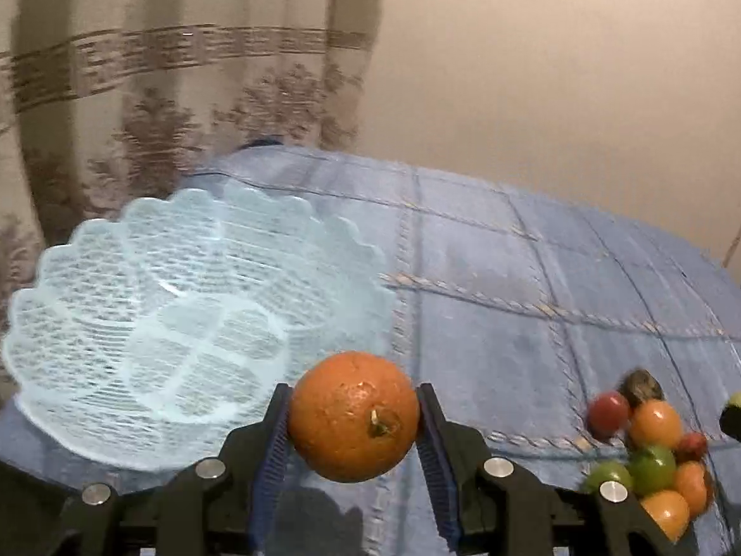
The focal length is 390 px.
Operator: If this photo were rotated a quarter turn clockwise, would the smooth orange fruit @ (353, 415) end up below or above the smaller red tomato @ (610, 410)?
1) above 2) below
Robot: 1
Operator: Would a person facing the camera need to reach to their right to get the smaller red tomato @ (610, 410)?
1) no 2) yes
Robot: 1
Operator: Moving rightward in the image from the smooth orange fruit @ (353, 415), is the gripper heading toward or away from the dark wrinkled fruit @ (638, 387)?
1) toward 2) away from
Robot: 1
